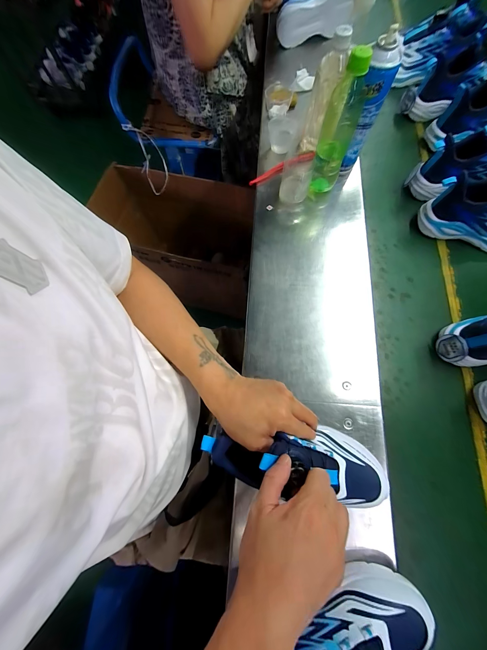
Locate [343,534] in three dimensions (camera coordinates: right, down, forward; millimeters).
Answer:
(100, 208, 231)

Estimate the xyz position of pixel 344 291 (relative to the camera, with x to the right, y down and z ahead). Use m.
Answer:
(0.196, -0.066, 0.451)

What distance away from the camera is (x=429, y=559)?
1.176ft

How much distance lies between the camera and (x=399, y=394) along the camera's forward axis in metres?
0.414

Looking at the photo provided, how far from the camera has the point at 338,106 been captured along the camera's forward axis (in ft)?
1.254

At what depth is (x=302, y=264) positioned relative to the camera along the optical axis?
0.464 meters

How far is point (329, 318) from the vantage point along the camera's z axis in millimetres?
429

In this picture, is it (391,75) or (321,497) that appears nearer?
(321,497)

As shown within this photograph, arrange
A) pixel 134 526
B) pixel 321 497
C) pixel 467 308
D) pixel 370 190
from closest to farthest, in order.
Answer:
pixel 321 497 → pixel 134 526 → pixel 467 308 → pixel 370 190

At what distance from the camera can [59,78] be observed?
1.487 m

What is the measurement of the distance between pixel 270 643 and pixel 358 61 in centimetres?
64.2

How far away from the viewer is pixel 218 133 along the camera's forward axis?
808mm

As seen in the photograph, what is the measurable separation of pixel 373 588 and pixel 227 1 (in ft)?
3.765

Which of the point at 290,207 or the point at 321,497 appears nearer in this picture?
the point at 321,497

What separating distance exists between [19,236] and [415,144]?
0.826 meters

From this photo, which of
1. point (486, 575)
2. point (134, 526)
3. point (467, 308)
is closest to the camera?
point (134, 526)

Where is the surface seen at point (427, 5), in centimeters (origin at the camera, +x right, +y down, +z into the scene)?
(75.5, -131.4, 95.4)

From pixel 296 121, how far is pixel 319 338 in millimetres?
524

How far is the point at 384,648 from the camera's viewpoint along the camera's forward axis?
250 millimetres

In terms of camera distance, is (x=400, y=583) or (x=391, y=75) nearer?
(x=400, y=583)

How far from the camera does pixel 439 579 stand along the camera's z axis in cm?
34.9

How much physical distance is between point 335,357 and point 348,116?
41.6 centimetres

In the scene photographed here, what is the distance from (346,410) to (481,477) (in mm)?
242
